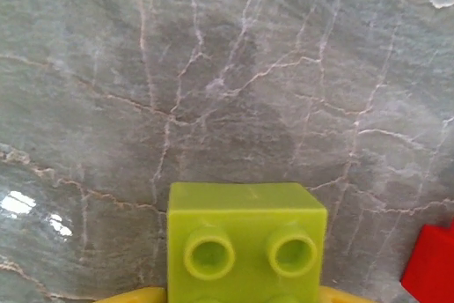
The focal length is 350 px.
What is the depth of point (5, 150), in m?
0.077
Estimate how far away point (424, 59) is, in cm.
8.2
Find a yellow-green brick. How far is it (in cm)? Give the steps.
Position in the image: (246, 242)
Edges: (168, 283), (318, 283)
Span in the image = 318 − 168 = 150 px
Physical span ≈ 3.1 cm
Depth = focal length × physical span / span in the image = 350 × 3.1 / 150 = 7.2 cm
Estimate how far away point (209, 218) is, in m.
0.067
